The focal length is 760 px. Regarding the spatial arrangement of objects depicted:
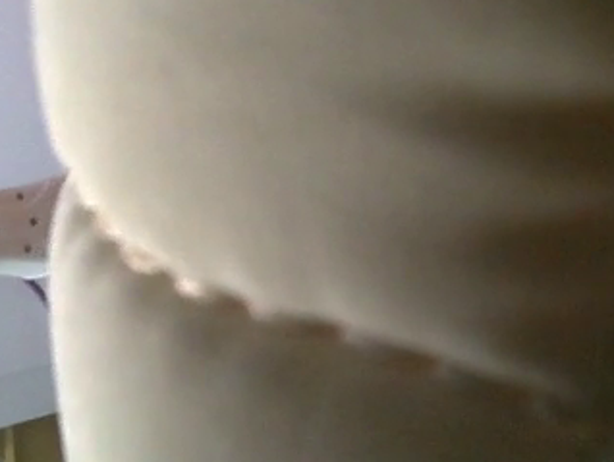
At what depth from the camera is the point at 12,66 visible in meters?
0.794

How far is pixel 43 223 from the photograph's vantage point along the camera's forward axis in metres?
0.499

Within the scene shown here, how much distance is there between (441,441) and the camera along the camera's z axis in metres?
0.067

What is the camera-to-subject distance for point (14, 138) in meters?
0.843
